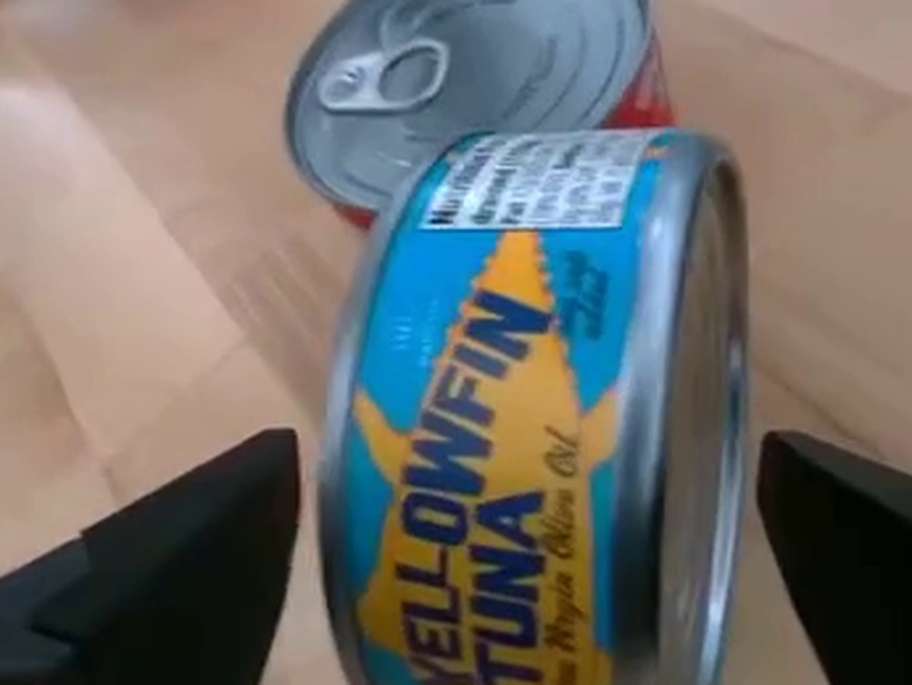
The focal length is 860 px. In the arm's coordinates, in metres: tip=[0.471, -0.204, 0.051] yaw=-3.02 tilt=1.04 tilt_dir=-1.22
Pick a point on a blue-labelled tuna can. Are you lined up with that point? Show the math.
Blue-labelled tuna can: at (531, 457)
Going straight down, the gripper lands at: (539, 482)
Offset right in the image ≈ 0.007 m
Offset up in the image ≈ -0.012 m (measured in the arm's xy plane; from this camera angle, the point appears above the landing spot)
Image right, in the arm's axes = (cos(yaw), sin(yaw)) = (cos(-3.02), sin(-3.02)) = (-0.993, -0.121)
Image up, in the arm's axes = (-sin(yaw), cos(yaw)) = (0.121, -0.993)
Move = offset right × image right + offset up × image up = 0.007 × (-0.993, -0.121) + (-0.012) × (0.121, -0.993) = (-0.008, 0.011) m
Goal = tip + move = (0.471, -0.204) + (-0.008, 0.011) = (0.463, -0.193) m
Length of the move = √((-0.008)² + 0.011²) = 0.014 m
Lined up (within 0.02 m)? 0.014 < 0.02, so yes
